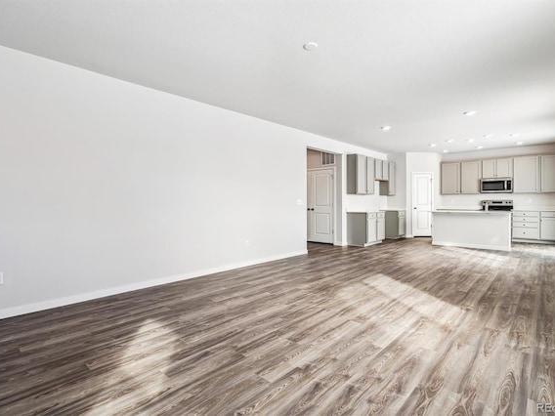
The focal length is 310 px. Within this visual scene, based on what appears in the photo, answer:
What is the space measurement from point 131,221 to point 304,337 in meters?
2.73

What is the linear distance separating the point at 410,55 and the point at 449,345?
9.22 ft

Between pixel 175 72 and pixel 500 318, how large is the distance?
14.5ft

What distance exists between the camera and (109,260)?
3.93 meters

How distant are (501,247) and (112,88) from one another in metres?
8.07

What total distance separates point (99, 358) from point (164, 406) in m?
0.89

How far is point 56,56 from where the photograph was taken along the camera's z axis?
3.42m

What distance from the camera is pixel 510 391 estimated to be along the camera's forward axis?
185cm

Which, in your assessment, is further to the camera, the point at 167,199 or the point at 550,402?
the point at 167,199

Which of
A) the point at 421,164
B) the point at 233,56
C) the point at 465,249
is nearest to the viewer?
the point at 233,56

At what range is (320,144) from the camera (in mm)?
7334

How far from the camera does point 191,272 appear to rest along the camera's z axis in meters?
4.75

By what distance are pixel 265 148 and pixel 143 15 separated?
11.4 ft

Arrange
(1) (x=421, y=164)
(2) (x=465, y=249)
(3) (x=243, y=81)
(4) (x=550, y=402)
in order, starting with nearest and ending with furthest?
(4) (x=550, y=402) → (3) (x=243, y=81) → (2) (x=465, y=249) → (1) (x=421, y=164)

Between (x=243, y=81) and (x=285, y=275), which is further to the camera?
(x=285, y=275)

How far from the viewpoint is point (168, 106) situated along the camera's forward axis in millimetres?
4505

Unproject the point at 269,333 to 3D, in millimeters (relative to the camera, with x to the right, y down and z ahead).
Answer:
(-70, 1099, 2748)

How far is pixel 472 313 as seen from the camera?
3131 mm

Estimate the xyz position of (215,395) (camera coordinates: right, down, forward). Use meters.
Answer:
(-0.37, 1.12, 1.89)

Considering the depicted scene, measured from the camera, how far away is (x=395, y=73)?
12.2 ft

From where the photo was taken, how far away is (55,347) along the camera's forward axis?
2570 millimetres

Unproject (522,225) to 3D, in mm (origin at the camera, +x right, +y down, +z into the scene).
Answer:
(6631, 463, 8275)

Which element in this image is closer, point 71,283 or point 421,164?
point 71,283
